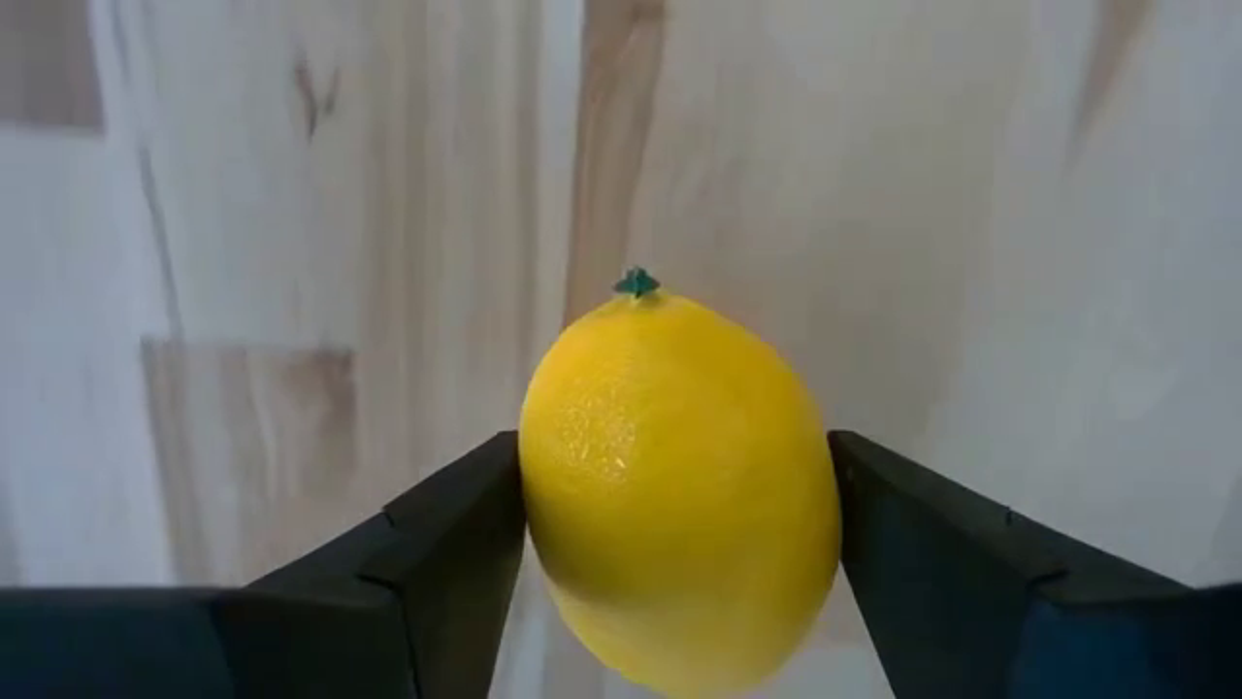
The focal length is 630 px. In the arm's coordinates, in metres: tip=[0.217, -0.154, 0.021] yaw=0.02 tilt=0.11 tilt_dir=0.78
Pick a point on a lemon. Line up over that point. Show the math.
Lemon: at (680, 486)
Spot straight below the gripper: (683, 465)
Offset right in the picture ≈ -0.005 m
Offset up in the picture ≈ 0.009 m (as if seen from straight overhead; perspective puts the point's pixel below the landing spot)
Picture right, in the arm's axes = (cos(yaw), sin(yaw)) = (cos(0.02), sin(0.02)) = (1.000, 0.020)
Picture up, in the arm's axes = (-sin(yaw), cos(yaw)) = (-0.020, 1.000)
Move = offset right × picture right + offset up × picture up = -0.005 × (1.000, 0.020) + 0.009 × (-0.020, 1.000) = (-0.005, 0.009) m
Target = tip + move = (0.217, -0.154) + (-0.005, 0.009) = (0.212, -0.145) m
Length of the move = √((-0.005)² + 0.009²) = 0.010 m
Already lined up (within 0.02 m)? 0.010 < 0.02, so yes
